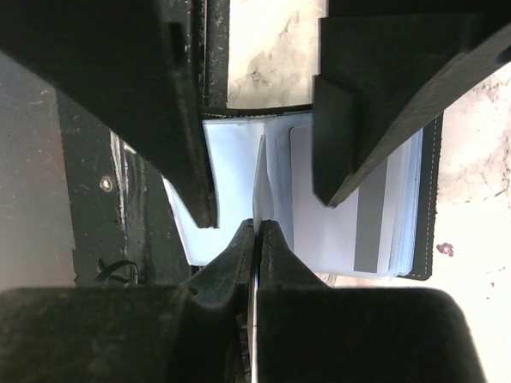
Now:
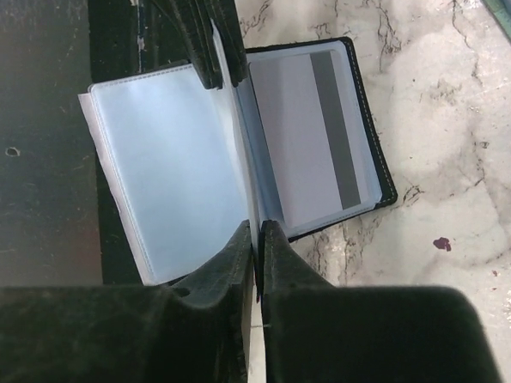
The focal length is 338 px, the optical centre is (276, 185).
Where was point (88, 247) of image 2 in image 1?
[54, 194]
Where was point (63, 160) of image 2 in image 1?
[16, 90]
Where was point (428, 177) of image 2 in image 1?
[445, 178]
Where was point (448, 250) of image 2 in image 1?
[450, 255]
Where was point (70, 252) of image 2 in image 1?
[34, 196]
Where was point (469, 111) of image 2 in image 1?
out of view
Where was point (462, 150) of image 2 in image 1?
[491, 156]
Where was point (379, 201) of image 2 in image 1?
moved
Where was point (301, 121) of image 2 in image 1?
hidden
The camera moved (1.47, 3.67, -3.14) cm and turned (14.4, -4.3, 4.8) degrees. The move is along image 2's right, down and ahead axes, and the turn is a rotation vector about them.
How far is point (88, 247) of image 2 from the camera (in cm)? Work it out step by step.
In image 1: (54, 194)
Lens distortion: small
With the camera's turn undone = (54, 194) rotated by (-14.4, 4.3, -4.8) degrees = (85, 297)
Parallax in y = 297 - 247 = 50 px
Pixels from centre = 297 - 185 = 112 px
Depth = (focal length × move down - pixels from centre × move ahead) / parallax = (338 × 3.67 - 112 × (-3.14)) / 50 = (1240.46 - (-351.68)) / 50 = 1592.14 / 50 = 31.8 cm
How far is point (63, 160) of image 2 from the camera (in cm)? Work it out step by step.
In image 1: (16, 90)
Lens distortion: small
With the camera's turn undone = (16, 90) rotated by (-14.4, 4.3, -4.8) degrees = (58, 199)
Parallax in y = 199 - 160 = 39 px
Pixels from centre = 199 - 185 = 14 px
Depth = (focal length × move down - pixels from centre × move ahead) / parallax = (338 × 3.67 - 14 × (-3.14)) / 39 = (1240.46 - (-43.96)) / 39 = 1284.42 / 39 = 32.9 cm
